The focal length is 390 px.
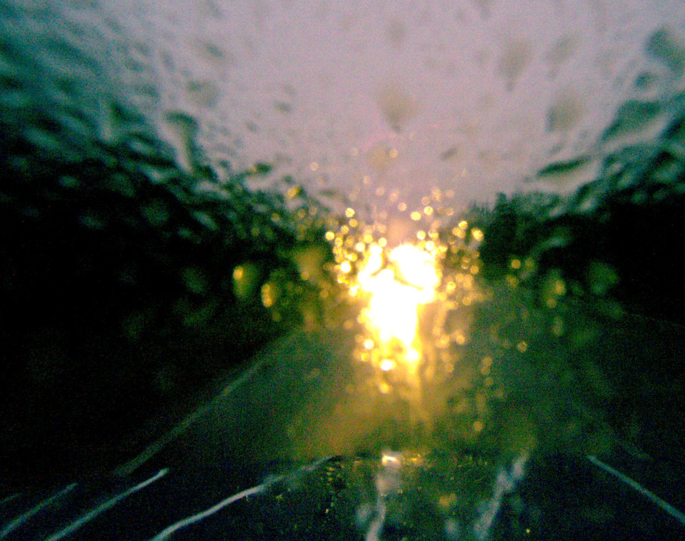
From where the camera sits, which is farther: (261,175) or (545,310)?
(261,175)

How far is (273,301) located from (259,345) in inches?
371

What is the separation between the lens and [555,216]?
2470cm

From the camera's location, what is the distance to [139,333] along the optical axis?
11029 mm

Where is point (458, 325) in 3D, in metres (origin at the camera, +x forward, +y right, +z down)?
(8.97, 2.77, 1.32)

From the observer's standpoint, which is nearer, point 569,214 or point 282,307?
point 282,307

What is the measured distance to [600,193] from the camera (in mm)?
20174

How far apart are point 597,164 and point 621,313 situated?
1180cm

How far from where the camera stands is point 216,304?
15.8 meters

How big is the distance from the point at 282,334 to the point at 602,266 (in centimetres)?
1626

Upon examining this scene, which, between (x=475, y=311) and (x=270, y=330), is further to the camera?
(x=475, y=311)

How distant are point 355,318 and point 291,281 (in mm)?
15644

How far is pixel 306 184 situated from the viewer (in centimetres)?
4605

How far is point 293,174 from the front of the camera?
4444cm

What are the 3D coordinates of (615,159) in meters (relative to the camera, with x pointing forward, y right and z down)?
(17.72, 13.76, -5.59)

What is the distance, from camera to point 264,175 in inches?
2658

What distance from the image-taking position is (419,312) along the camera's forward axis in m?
11.6

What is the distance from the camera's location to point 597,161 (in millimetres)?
18035

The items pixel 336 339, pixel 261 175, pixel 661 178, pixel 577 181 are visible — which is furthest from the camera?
pixel 261 175

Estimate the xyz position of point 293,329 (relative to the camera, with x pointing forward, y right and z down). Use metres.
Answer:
(9.73, -1.16, 1.45)

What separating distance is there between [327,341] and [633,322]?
280 inches

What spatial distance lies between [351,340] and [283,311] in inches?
221

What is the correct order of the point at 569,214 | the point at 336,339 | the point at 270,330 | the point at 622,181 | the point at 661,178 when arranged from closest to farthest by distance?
the point at 336,339
the point at 270,330
the point at 661,178
the point at 622,181
the point at 569,214
